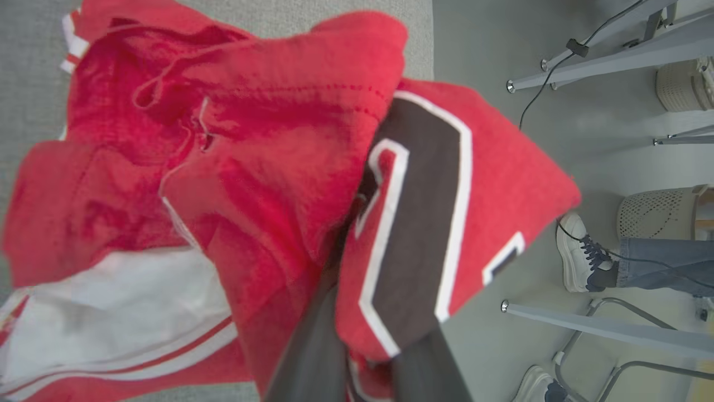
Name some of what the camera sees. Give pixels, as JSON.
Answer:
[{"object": "garment", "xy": [268, 168]}]

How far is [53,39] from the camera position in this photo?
0.119 m

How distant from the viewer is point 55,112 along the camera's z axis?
120 millimetres
